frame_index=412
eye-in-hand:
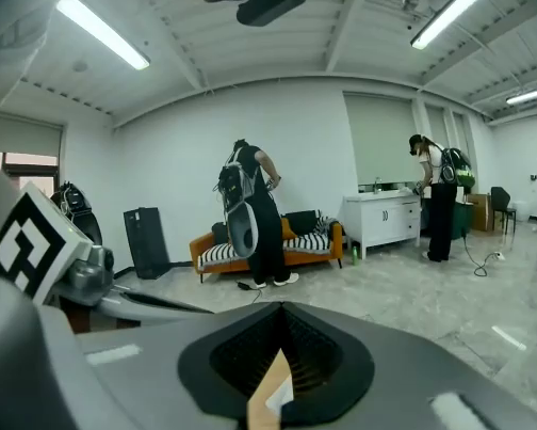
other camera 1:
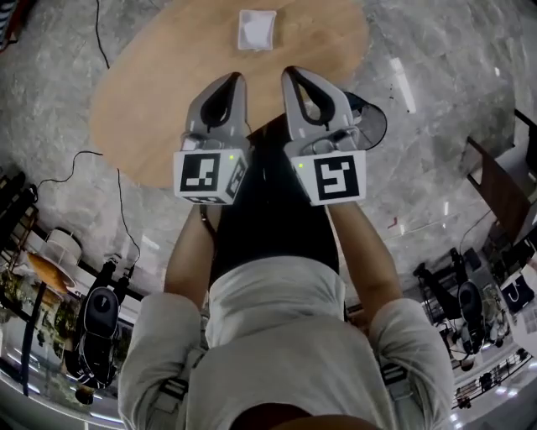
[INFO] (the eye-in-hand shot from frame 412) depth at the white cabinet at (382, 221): 1.73 meters
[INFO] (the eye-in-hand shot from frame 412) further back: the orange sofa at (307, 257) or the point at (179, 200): the point at (179, 200)
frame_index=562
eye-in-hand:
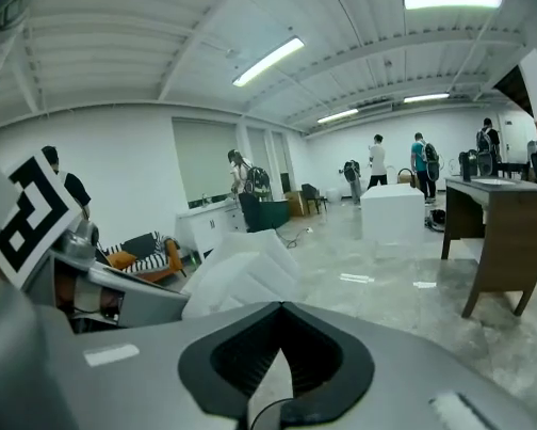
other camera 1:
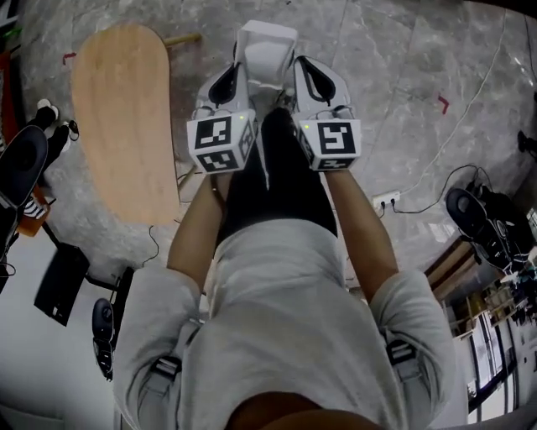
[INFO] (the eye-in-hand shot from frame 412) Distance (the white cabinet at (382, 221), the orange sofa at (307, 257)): 1.07 meters
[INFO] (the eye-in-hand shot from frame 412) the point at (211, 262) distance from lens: 1.69 meters
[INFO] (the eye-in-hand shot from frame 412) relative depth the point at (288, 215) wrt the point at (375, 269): 0.76 meters
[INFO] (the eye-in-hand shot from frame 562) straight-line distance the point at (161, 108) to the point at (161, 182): 1.30 meters
